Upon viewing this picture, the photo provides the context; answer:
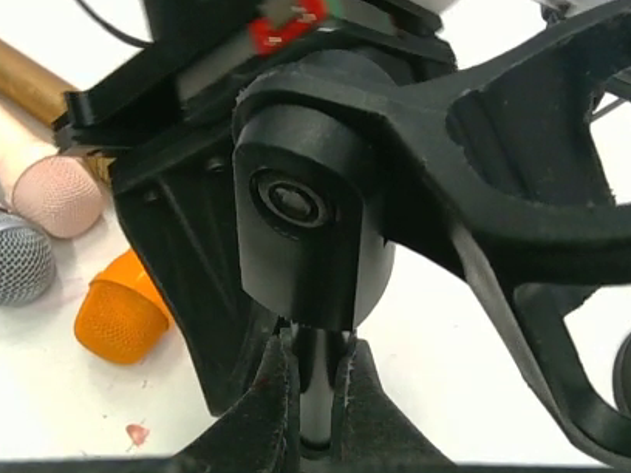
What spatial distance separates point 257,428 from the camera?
9.0 centimetres

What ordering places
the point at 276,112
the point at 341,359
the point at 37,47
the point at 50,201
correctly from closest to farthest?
the point at 276,112, the point at 341,359, the point at 50,201, the point at 37,47

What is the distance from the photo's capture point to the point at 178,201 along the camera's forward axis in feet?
0.592

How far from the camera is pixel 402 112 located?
0.255 feet

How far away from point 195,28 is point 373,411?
101 millimetres

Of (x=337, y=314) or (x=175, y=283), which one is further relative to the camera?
(x=175, y=283)

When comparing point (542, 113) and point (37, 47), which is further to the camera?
point (37, 47)

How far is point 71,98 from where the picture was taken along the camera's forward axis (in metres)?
0.174

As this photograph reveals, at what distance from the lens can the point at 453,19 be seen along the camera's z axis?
523 millimetres

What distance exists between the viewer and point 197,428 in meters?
0.329

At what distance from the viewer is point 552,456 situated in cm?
32.9

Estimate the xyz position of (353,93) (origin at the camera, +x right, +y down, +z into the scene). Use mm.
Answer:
(5, -19, 80)

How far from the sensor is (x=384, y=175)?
0.084m

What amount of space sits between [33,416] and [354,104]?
1.038 ft

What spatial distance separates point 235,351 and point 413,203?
121 millimetres

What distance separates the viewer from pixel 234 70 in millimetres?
147

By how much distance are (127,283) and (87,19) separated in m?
0.276

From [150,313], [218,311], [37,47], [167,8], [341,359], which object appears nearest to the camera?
[341,359]

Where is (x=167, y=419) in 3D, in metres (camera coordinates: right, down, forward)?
(-0.081, 0.100, 0.331)

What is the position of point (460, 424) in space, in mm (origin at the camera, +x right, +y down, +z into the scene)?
(83, 107, 336)

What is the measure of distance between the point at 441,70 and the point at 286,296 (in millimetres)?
88

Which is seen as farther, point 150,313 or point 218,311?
point 150,313

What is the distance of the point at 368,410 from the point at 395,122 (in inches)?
1.83
